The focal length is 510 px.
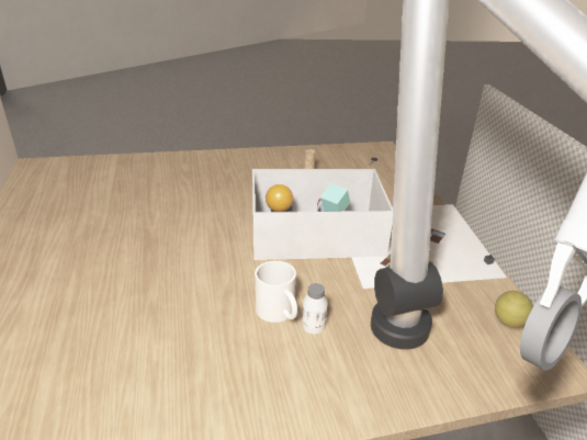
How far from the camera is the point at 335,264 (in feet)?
3.68

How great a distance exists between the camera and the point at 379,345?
3.026 ft

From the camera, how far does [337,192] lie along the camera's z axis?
3.752 feet

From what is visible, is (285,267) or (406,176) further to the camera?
(285,267)

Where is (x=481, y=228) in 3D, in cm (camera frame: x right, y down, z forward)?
(66.4, 3.1, 175.7)

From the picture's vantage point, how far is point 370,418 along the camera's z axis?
2.596ft

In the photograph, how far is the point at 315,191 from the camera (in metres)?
1.27

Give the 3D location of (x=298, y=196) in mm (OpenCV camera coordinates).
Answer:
(14, -57, 1276)

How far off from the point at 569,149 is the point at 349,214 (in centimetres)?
67.2

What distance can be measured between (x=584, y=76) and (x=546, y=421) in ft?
4.19

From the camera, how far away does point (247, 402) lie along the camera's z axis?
0.82 metres

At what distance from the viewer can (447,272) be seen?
1.10m

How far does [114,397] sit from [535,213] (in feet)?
3.99

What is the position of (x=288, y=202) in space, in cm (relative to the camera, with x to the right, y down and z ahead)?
(-1.2, -4.0, 116.1)

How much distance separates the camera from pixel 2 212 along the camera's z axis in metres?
1.26

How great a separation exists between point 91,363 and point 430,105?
2.267 feet

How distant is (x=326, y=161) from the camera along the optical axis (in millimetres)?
1550

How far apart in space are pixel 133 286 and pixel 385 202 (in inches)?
22.08

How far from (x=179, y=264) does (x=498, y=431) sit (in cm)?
109.9
